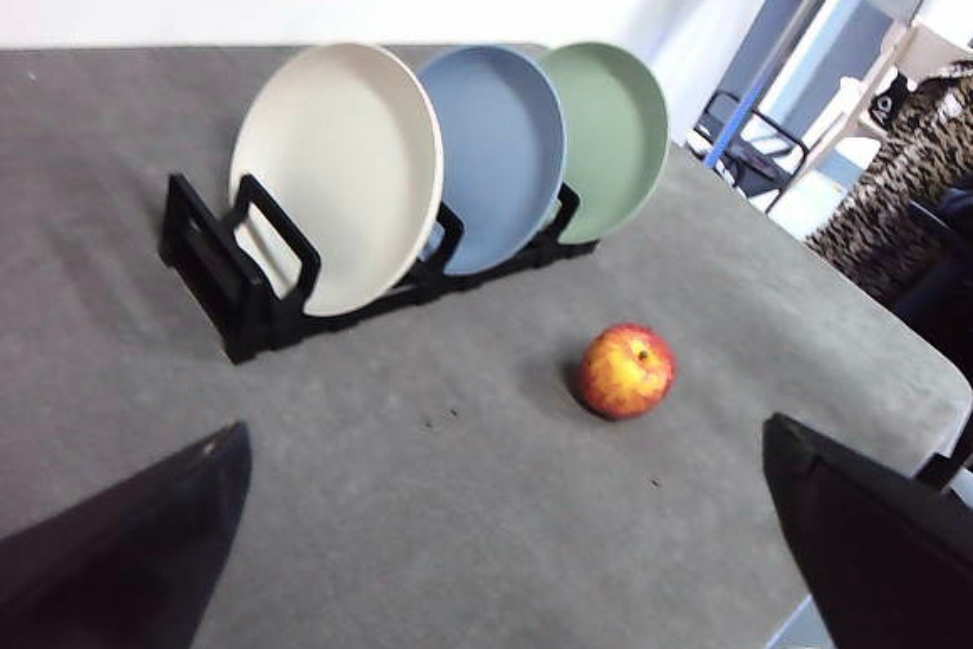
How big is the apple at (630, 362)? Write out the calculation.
True size ≈ 7.8 cm
Edge pixels: (605, 414), (648, 329)
Apparent size = √((648 − 605)² + (414 − 329)²) = 95 px
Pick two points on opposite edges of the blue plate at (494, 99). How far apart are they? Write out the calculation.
True size ≈ 18.5 cm
Edge pixels: (484, 46), (513, 254)
Apparent size = √((513 − 484)² + (254 − 46)²) = 210 px
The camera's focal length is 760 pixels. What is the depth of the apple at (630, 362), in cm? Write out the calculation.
Distance = focal length × true size ÷ apparent size = 760 × 7.8 ÷ 95 = 62.4 cm
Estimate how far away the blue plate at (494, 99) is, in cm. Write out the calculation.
Distance = focal length × true size ÷ apparent size = 760 × 18.5 ÷ 210 = 67.0 cm
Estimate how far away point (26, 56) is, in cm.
70.5
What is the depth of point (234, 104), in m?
0.768
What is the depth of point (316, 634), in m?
0.418
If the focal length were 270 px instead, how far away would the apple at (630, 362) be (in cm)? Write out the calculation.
Distance = focal length × true size ÷ apparent size = 270 × 7.8 ÷ 95 = 22.2 cm
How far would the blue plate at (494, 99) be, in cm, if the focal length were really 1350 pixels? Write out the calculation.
Distance = focal length × true size ÷ apparent size = 1350 × 18.5 ÷ 210 = 118.9 cm
